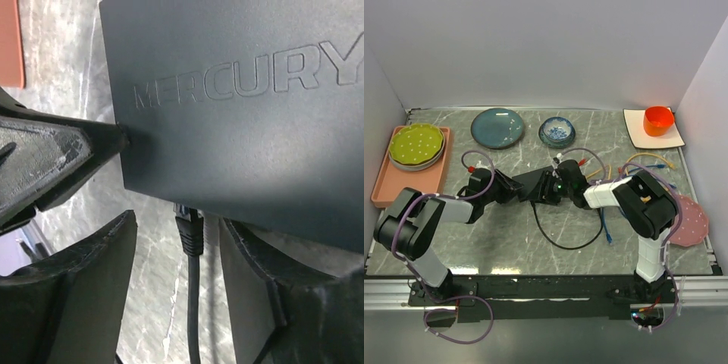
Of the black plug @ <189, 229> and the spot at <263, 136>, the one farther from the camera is the black plug @ <189, 229>.
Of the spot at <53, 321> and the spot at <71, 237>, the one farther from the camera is the spot at <71, 237>.
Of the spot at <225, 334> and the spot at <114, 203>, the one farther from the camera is the spot at <114, 203>.
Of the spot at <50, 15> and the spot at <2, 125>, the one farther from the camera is the spot at <50, 15>.
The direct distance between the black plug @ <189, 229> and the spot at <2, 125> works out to 98 millimeters.
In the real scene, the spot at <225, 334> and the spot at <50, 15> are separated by 296 millimeters, point to point.
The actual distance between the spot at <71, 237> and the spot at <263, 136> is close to 338 millimeters.
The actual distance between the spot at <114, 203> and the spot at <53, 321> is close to 193 millimeters.
